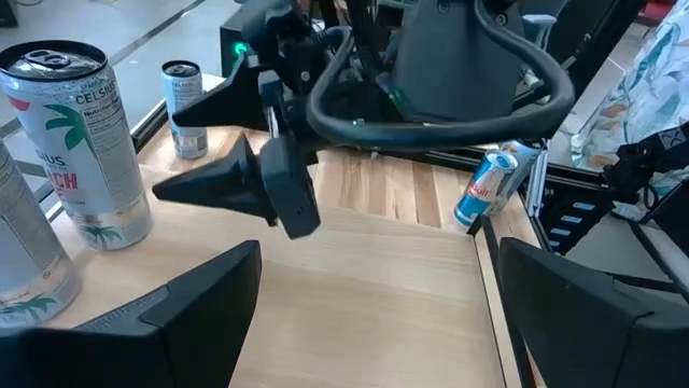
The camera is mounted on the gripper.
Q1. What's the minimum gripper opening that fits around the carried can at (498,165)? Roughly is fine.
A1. The span of the carried can at (498,165) from edge to edge is 48 millimetres.

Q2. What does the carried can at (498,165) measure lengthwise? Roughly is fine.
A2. The longest side of the carried can at (498,165) is approximately 142 millimetres.

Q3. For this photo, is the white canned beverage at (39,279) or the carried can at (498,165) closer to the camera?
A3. Measured from the camera, the closer of the white canned beverage at (39,279) and the carried can at (498,165) is the white canned beverage.

